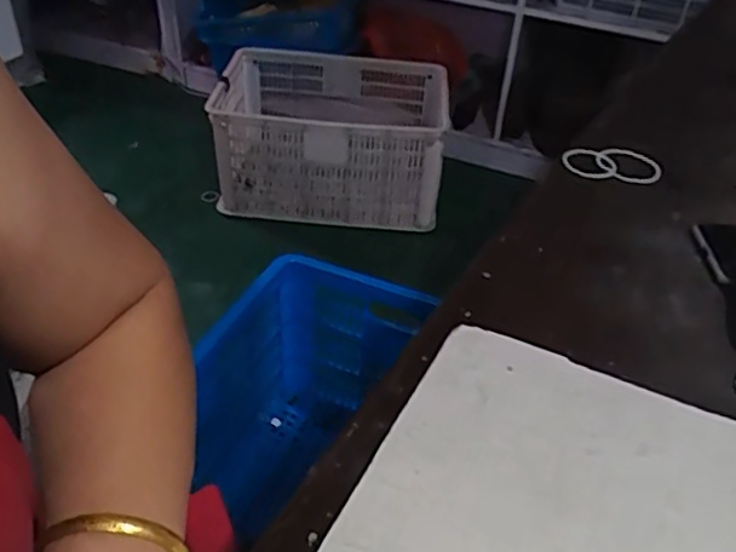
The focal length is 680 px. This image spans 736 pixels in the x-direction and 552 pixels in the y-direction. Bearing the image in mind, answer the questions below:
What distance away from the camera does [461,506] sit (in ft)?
1.124

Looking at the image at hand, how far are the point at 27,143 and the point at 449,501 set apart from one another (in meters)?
0.253

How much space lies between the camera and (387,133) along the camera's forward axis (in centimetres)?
160.8

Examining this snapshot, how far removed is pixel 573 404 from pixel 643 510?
0.073 m

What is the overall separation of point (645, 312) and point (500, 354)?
11.8cm

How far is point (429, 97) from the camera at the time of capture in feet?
6.019

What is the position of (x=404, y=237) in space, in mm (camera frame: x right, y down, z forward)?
(95, -98, 1763)

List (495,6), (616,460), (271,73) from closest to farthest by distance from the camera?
(616,460) < (495,6) < (271,73)

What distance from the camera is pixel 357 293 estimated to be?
114.8 centimetres

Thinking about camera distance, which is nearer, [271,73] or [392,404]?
[392,404]

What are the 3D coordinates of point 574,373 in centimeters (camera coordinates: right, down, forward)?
(12.7, 6.0, 42.1)

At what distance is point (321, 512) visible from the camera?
34.5 cm

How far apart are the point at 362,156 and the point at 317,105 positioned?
0.978 ft

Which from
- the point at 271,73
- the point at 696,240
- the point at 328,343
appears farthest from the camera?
the point at 271,73

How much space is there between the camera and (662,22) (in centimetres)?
144.3

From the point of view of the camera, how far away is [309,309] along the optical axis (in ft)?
3.910

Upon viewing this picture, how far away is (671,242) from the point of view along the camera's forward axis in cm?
53.2

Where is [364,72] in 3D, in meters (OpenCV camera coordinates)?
(-0.008, -0.549, 1.844)

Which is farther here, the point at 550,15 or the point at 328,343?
the point at 550,15

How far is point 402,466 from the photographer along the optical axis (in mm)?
361

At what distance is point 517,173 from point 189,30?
3.413 ft

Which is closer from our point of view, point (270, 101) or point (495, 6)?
point (495, 6)
